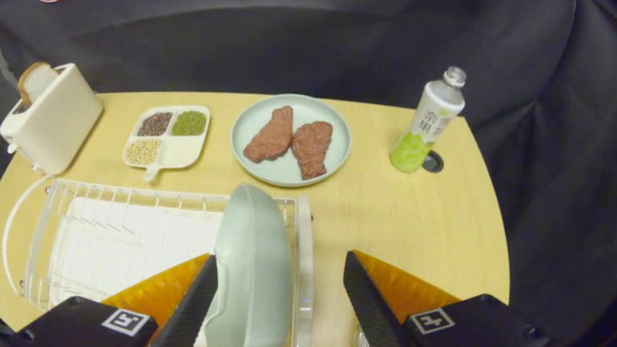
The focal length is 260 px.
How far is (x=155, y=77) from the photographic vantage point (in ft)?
1.80

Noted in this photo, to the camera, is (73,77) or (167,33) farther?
(167,33)

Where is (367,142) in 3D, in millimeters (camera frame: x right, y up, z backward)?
(116, 67, -489)

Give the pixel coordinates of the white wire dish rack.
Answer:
(83, 239)

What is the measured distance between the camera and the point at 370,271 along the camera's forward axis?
0.404 ft

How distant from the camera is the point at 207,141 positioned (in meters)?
0.46

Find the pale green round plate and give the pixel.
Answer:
(250, 280)

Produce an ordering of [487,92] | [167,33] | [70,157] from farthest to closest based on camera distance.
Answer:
[487,92] > [167,33] > [70,157]

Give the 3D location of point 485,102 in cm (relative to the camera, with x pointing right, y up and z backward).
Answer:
(57.1, 24.0, -64.4)

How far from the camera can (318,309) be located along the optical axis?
11.69 inches

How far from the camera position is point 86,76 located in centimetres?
48.8

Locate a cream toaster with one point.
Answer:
(56, 121)

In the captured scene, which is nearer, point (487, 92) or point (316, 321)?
point (316, 321)

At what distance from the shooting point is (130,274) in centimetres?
27.4

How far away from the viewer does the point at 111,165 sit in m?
0.39

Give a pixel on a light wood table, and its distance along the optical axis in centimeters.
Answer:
(427, 225), 37.8 centimeters

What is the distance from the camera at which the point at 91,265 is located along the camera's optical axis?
0.861 ft

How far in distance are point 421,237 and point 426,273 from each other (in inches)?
2.59

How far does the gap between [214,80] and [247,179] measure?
1.174ft

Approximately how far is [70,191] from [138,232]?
0.672 feet

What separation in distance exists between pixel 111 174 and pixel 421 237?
0.55 meters
